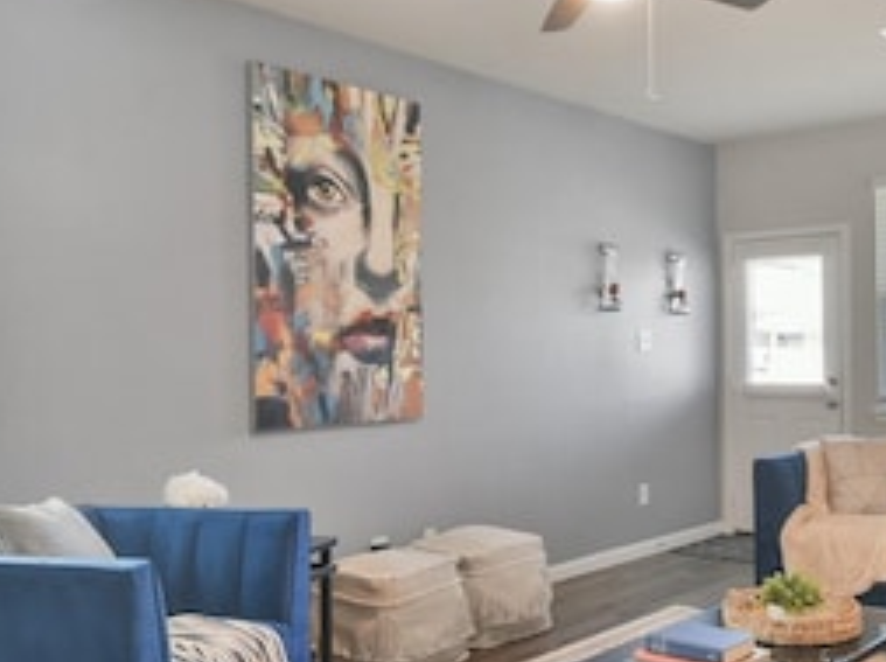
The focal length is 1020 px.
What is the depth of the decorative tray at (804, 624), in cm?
268.4
